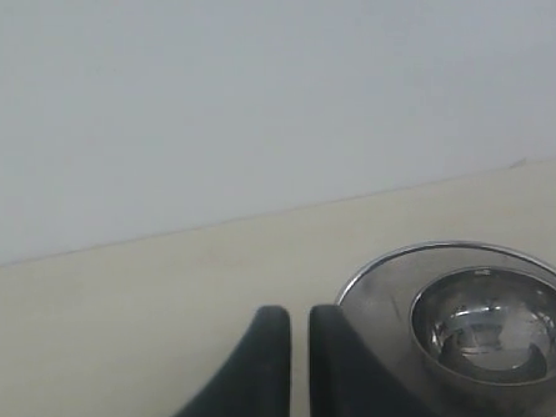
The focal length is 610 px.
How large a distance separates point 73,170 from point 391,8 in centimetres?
42.1

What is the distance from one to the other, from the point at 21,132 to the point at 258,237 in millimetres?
300

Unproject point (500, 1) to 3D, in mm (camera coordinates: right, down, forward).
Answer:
(257, -239, 708)

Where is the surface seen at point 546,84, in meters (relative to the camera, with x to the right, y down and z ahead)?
(0.339, -0.157, 0.769)

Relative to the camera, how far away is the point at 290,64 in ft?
2.35

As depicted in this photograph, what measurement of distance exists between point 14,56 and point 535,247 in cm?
60.6

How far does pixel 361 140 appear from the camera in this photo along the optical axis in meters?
0.78

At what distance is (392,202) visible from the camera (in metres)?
0.80

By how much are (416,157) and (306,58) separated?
0.667ft

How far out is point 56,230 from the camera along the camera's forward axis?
2.600 ft

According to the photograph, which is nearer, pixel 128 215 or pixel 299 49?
pixel 299 49

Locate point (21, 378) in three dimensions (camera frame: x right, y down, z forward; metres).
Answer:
(-0.255, 0.170, 0.629)

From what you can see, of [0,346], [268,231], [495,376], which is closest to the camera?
[495,376]

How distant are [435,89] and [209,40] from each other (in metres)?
0.28

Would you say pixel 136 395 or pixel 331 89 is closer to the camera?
pixel 136 395

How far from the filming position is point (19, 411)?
1.944 ft

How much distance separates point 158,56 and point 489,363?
0.47m

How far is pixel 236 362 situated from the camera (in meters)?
0.09

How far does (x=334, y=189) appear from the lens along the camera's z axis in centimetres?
81.1

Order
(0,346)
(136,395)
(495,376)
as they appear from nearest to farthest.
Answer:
(495,376)
(136,395)
(0,346)

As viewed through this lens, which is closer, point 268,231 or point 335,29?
point 335,29

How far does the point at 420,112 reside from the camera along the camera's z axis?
2.519ft

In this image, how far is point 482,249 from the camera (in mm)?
574
